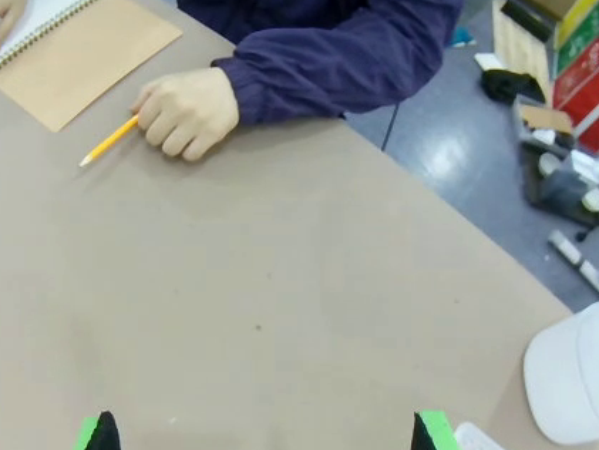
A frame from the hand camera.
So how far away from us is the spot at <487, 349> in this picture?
The spot at <487, 349> is at a depth of 50.3 cm.

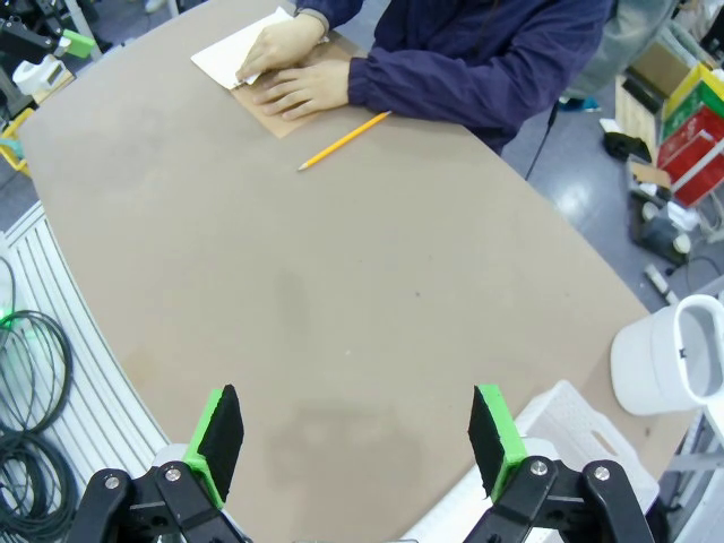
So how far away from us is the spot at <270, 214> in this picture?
The spot at <270, 214> is at a depth of 52.9 cm.

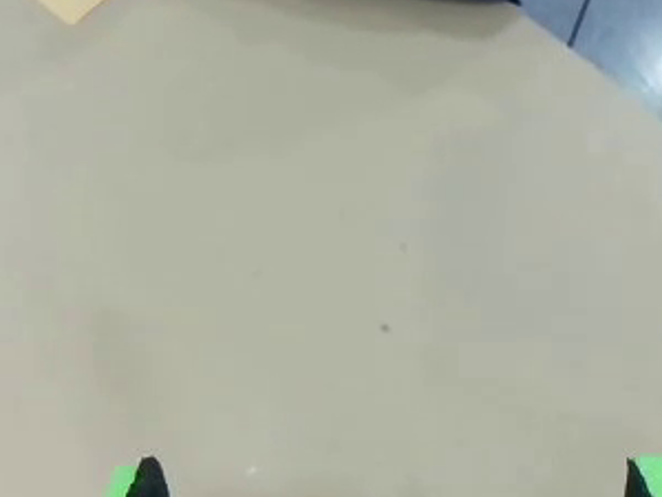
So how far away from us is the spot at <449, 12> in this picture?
The spot at <449, 12> is at a depth of 55.8 cm.

